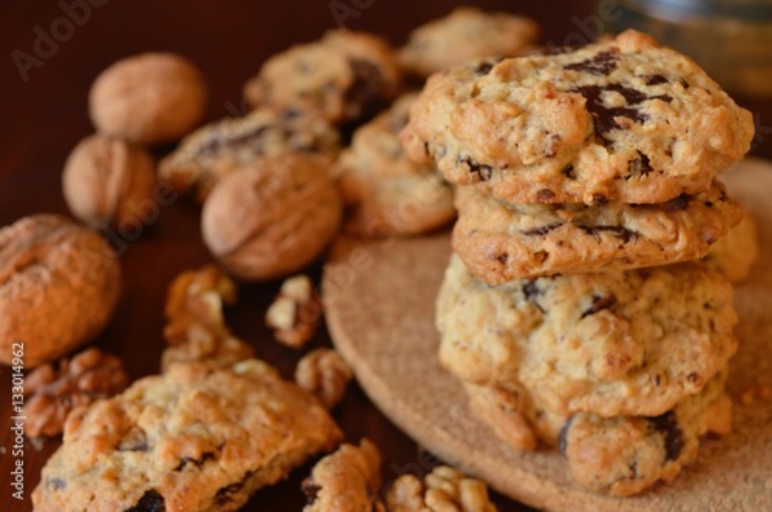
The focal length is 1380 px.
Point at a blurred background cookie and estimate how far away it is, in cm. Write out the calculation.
Location: (243, 147)
Endpoints: (159, 170), (331, 125)
Span in the image = √((331 − 159)² + (170 − 125)²) = 178 px
Actual span ≈ 5.1 cm
Depth = focal length × actual span ÷ span in the image = 1380 × 5.1 ÷ 178 = 39.5 cm
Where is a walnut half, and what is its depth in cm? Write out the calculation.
Location: (201, 320)
Endpoints: (196, 270), (207, 361)
Span in the image = √((207 − 196)² + (361 − 270)²) = 92 px
Actual span ≈ 2.3 cm
Depth = focal length × actual span ÷ span in the image = 1380 × 2.3 ÷ 92 = 34.5 cm
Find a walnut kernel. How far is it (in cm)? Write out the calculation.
Location: (295, 312)
Endpoints: (289, 346), (301, 275)
Span in the image = √((301 − 289)² + (346 − 275)²) = 72 px
Actual span ≈ 1.9 cm
Depth = focal length × actual span ÷ span in the image = 1380 × 1.9 ÷ 72 = 36.4 cm
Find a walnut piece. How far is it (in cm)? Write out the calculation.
Location: (70, 389)
Endpoints: (27, 415), (119, 360)
Span in the image = √((119 − 27)² + (415 − 360)²) = 107 px
Actual span ≈ 2.6 cm
Depth = focal length × actual span ÷ span in the image = 1380 × 2.6 ÷ 107 = 33.5 cm
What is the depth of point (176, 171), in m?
0.394
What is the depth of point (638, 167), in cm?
28.0
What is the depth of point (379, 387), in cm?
33.0
